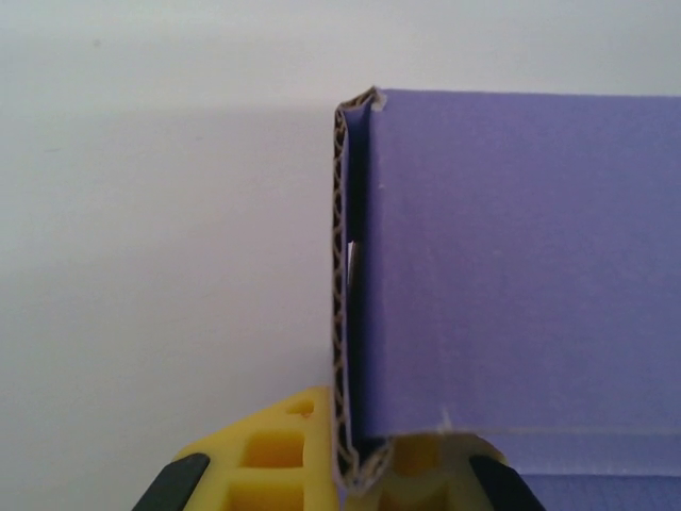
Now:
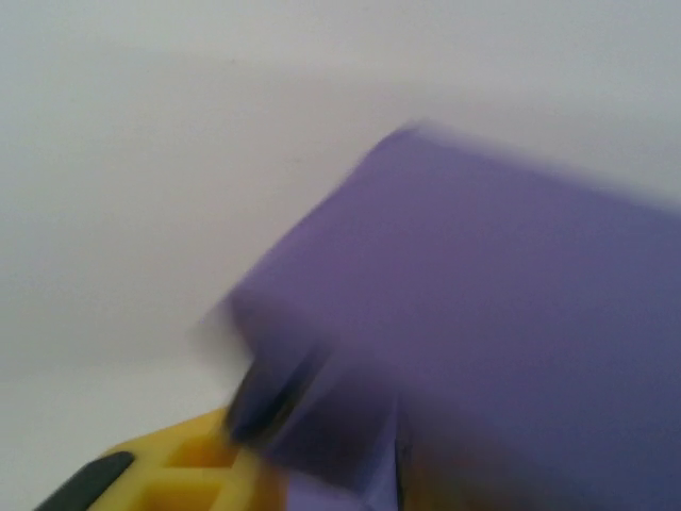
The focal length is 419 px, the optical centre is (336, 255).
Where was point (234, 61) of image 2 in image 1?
[95, 46]
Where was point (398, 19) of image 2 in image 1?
out of view
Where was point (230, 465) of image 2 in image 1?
on the gripper
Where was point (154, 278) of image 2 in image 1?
[28, 304]
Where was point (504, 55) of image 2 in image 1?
[388, 21]
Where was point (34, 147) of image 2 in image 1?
out of view
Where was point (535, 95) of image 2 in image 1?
[426, 53]
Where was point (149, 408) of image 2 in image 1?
[44, 477]
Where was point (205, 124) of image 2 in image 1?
[70, 115]
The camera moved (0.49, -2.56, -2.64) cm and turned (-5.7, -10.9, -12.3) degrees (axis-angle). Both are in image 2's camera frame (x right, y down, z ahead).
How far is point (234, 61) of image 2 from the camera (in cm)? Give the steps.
Same point in image 1: (95, 46)
Lens distortion: small
Corrected for the turn = (95, 46) rotated by (5.7, 10.9, 12.3) degrees = (232, -28)
Parallax in y = -28 - 61 = -89 px
Pixels from centre = -28 - 255 = -283 px
Depth = (focal length * move down - pixels from centre * move ahead) / parallax = (419 * (-2.56) - (-283) * (-2.64)) / (-89) = (-1072.64 - 747.12) / (-89) = -1819.76 / (-89) = 20.4 cm
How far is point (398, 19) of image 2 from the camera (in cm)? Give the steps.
Same point in image 1: out of view, so can't triangulate
Depth by eye ~ 22.2 cm
